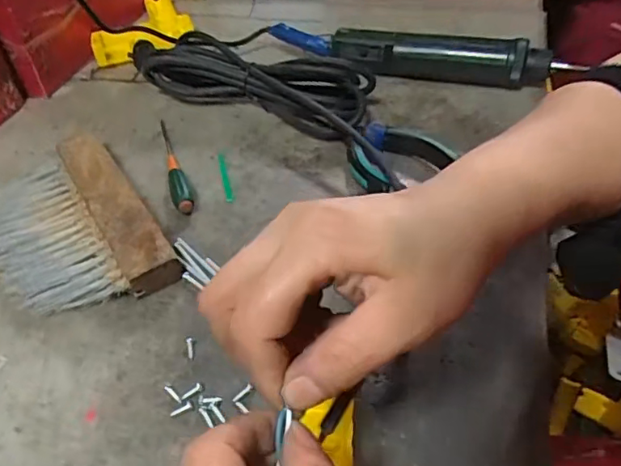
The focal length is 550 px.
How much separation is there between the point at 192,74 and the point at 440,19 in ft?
1.054

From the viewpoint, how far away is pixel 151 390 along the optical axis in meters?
0.321

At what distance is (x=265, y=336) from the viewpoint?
7.53 inches

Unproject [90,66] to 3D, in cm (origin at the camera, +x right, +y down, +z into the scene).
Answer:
(-24.6, -18.6, 60.2)

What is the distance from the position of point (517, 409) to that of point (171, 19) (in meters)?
0.556

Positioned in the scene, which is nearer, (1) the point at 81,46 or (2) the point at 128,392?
(2) the point at 128,392

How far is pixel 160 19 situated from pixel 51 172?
28.9 centimetres

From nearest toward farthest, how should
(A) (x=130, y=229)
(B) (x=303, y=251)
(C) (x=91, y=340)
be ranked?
1. (B) (x=303, y=251)
2. (C) (x=91, y=340)
3. (A) (x=130, y=229)

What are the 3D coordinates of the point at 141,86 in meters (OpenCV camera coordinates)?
(-0.176, -0.152, 0.563)

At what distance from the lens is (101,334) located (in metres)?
0.350

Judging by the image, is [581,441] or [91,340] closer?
[91,340]

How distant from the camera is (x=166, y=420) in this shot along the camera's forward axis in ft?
1.005

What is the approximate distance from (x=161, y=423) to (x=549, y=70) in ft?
1.456

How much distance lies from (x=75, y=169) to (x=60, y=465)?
242 mm

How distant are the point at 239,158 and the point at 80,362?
221 millimetres

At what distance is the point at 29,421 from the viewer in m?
0.309

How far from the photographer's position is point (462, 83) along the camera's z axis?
53.1cm

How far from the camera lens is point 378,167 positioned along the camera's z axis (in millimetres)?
416

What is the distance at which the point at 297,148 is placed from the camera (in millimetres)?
479

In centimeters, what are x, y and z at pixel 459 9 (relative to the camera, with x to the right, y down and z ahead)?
(17.5, -26.4, 66.7)

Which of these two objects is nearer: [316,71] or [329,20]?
[316,71]

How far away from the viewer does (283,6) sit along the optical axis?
686 millimetres

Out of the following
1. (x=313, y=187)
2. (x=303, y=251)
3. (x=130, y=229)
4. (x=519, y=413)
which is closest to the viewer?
(x=303, y=251)
